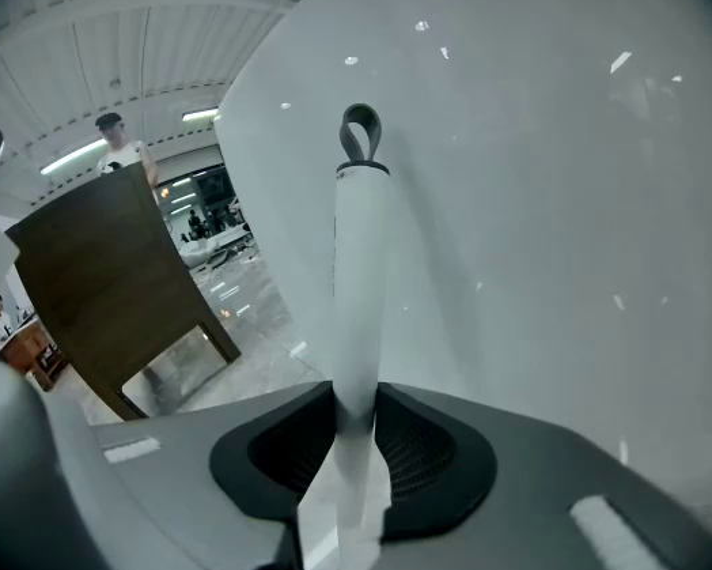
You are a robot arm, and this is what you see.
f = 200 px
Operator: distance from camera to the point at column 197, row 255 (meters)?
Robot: That's 3.251 m.
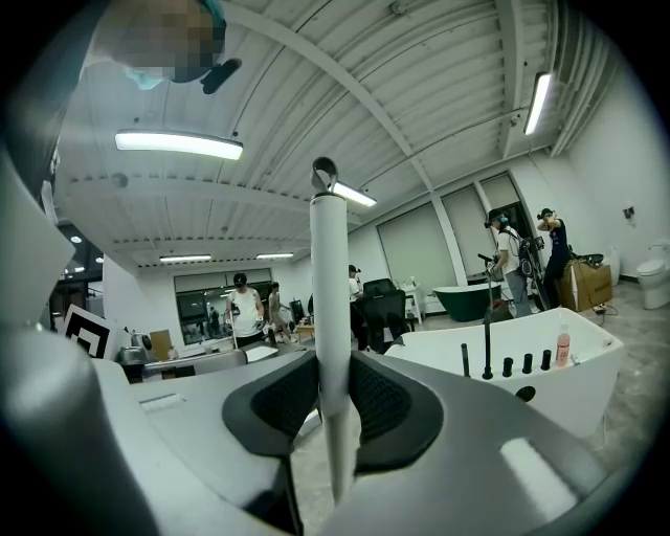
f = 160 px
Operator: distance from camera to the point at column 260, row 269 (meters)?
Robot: That's 4.969 m.
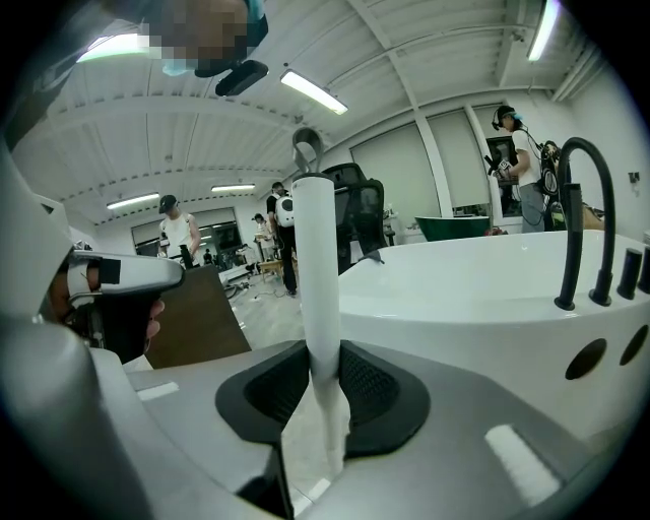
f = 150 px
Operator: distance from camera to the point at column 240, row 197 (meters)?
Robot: That's 4.493 m.
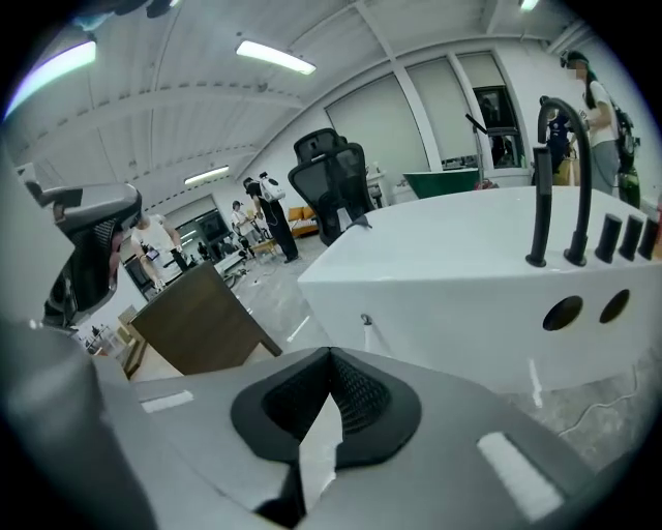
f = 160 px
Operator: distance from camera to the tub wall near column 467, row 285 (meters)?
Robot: That's 0.215 m.
